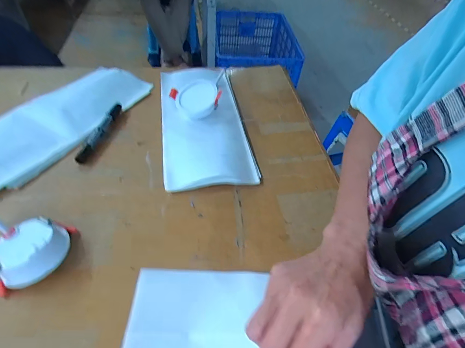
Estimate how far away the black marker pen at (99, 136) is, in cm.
45.1
